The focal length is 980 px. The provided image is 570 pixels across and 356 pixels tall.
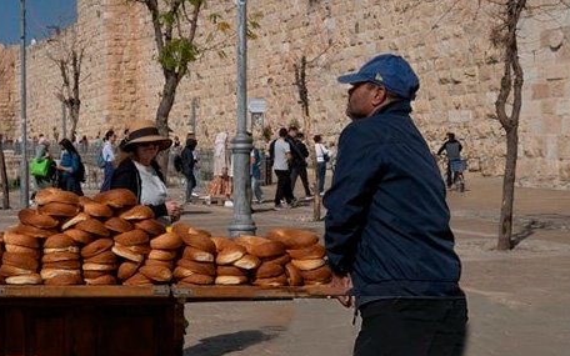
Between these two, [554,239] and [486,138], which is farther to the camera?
[486,138]

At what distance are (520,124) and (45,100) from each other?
121 ft

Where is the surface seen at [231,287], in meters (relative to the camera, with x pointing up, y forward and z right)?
(-0.45, 4.02, -0.22)

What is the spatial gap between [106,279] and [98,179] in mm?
26600

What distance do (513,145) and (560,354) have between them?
6.00 meters

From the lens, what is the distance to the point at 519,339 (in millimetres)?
7920

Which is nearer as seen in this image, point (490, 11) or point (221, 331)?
point (221, 331)

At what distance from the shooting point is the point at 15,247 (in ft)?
13.0

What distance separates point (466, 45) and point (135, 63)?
2058 cm

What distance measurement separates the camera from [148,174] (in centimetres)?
589

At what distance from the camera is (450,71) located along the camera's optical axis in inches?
922

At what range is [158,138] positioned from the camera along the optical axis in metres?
5.83

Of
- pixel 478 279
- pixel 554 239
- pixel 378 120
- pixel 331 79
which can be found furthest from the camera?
pixel 331 79

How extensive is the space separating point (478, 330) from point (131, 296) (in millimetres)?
4922

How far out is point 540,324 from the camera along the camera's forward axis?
8.47 metres

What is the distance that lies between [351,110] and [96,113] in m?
38.9

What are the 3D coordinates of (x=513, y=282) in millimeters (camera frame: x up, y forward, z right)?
(-1116, 10544, 2406)

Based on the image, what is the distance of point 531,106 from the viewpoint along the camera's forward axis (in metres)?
20.9

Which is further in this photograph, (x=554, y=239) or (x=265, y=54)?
(x=265, y=54)

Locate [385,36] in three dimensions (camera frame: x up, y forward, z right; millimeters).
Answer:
(3655, 25921, 2588)

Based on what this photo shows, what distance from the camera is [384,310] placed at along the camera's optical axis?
12.1ft

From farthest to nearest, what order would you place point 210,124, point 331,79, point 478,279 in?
point 210,124 → point 331,79 → point 478,279

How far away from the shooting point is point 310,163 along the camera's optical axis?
28.4 m
